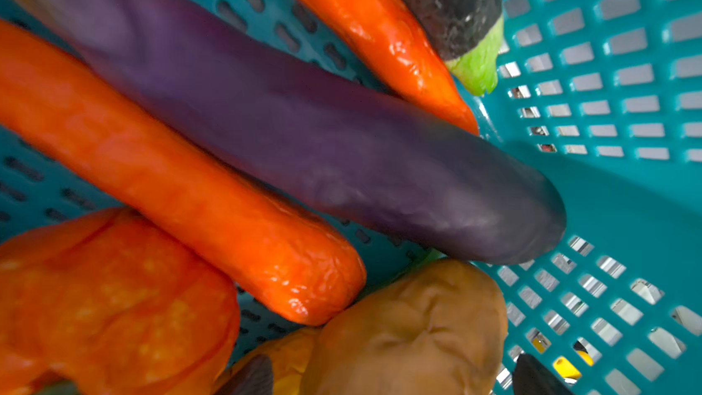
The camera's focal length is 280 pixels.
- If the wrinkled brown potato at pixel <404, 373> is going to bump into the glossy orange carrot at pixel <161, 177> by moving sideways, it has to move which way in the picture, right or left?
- Left
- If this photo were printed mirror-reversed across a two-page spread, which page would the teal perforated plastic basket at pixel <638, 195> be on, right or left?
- Left
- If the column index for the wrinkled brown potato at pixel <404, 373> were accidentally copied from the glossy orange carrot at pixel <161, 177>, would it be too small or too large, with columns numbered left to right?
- Too small
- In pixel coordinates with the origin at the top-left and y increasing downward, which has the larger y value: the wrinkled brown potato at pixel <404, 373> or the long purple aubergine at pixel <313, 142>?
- The wrinkled brown potato
